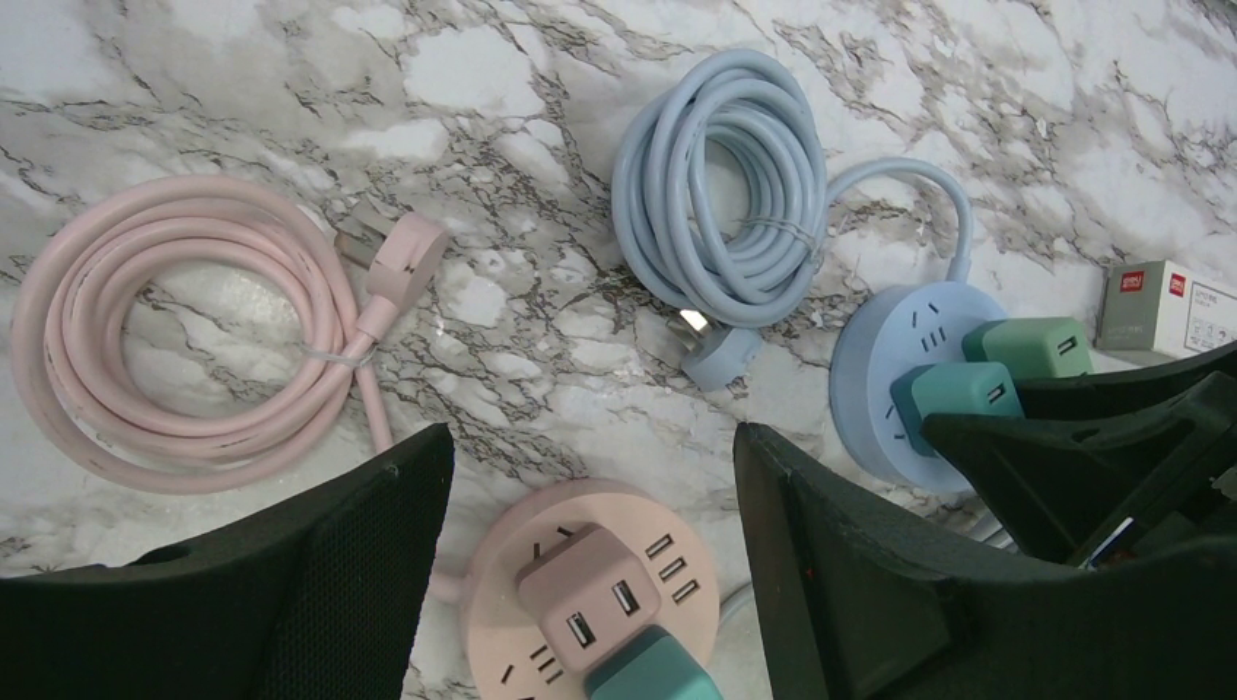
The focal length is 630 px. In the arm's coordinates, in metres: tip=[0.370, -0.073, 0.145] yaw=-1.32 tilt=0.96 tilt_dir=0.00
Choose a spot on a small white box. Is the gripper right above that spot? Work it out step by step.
Small white box: at (1170, 309)
Where the gripper would land: (503, 411)
Gap right in the image ≈ 0.385 m
Gap up in the image ≈ 0.055 m
Image right, in the arm's axes = (cos(yaw), sin(yaw)) = (cos(-1.32), sin(-1.32)) = (0.248, -0.969)
Image up, in the arm's axes = (-sin(yaw), cos(yaw)) = (0.969, 0.248)
Move = gap right · image right + gap up · image up = 0.385 · (0.248, -0.969) + 0.055 · (0.969, 0.248) = (0.149, -0.359) m
Target = tip + move = (0.370, -0.073) + (0.149, -0.359) = (0.519, -0.432) m
Distance to move = √(0.149² + (-0.359)²) = 0.389 m
Lined up (within 0.02 m)? 0.389 ≥ 0.02, so no
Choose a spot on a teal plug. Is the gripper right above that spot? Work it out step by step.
Teal plug: at (951, 387)
Where the gripper would land: (503, 411)
Gap right in the image ≈ 0.189 m
Gap up in the image ≈ 0.011 m
Image right, in the arm's axes = (cos(yaw), sin(yaw)) = (cos(-1.32), sin(-1.32)) = (0.248, -0.969)
Image up, in the arm's axes = (-sin(yaw), cos(yaw)) = (0.969, 0.248)
Move = gap right · image right + gap up · image up = 0.189 · (0.248, -0.969) + 0.011 · (0.969, 0.248) = (0.058, -0.180) m
Target = tip + move = (0.370, -0.073) + (0.058, -0.180) = (0.428, -0.253) m
Distance to move = √(0.058² + (-0.180)²) = 0.189 m
Lined up (within 0.02 m)? 0.189 ≥ 0.02, so no
